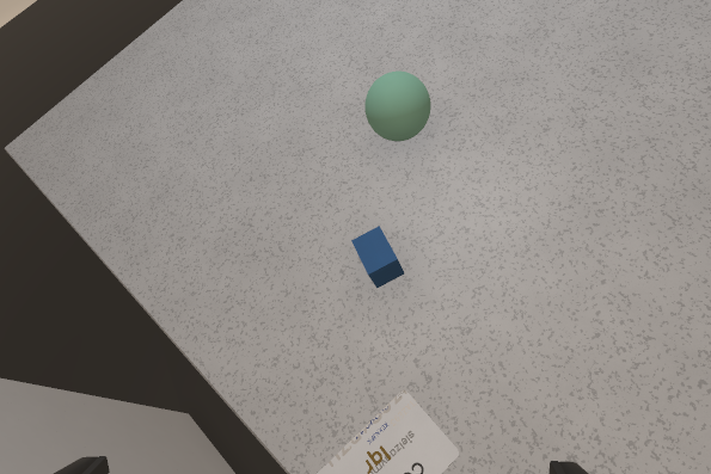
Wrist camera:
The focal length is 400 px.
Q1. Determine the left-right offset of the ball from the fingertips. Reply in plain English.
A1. Just about 0.02 meters right.

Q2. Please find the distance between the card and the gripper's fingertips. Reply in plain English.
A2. It's 0.19 meters.

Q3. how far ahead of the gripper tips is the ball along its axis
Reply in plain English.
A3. Looks like 0.28 meters.

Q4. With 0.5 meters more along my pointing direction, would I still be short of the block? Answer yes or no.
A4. no

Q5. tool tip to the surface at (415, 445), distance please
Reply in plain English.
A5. approx 0.19 meters

